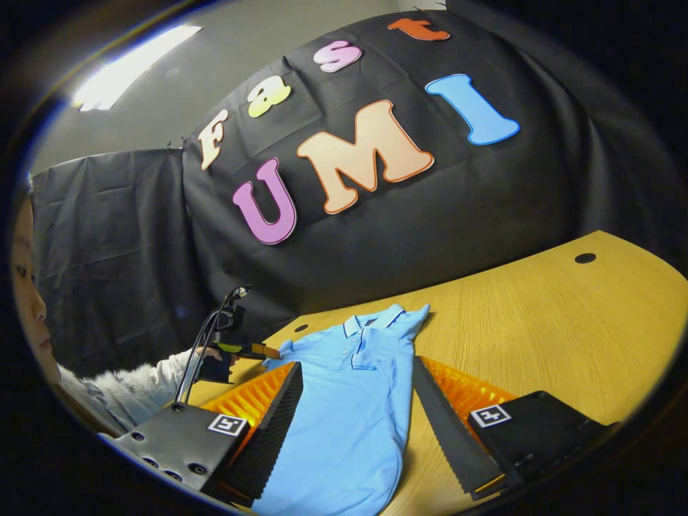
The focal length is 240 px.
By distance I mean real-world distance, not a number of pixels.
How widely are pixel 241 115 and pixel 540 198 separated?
121.0cm

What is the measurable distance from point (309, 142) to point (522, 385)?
2.854ft

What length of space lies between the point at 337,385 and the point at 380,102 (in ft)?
2.796

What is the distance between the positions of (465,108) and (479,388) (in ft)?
2.416

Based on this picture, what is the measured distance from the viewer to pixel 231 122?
0.802 m

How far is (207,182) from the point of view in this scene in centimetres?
91.6

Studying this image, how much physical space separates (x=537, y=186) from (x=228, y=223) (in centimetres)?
114.5

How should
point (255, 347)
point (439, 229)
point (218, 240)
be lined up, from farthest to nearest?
point (218, 240) → point (439, 229) → point (255, 347)

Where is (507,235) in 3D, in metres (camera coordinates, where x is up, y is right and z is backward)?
(0.075, 0.447, -0.506)

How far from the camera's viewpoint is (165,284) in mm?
779

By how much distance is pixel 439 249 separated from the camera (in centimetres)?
60.5

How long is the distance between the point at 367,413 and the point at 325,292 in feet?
1.926

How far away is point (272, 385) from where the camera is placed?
0.103 meters

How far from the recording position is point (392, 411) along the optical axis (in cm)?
21.7

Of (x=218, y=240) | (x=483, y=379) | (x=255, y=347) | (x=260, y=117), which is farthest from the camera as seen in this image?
(x=218, y=240)

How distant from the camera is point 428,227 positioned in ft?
1.981

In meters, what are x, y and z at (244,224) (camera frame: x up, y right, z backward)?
(0.157, -0.410, -0.870)

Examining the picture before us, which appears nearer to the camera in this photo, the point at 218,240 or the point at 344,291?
the point at 344,291

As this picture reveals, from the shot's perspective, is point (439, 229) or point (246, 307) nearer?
point (439, 229)

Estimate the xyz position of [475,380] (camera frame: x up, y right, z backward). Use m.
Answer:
(-0.074, 0.069, -0.090)

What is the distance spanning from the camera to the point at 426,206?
591 mm

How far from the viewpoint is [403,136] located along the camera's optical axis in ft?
1.852

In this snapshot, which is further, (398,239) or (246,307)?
(246,307)
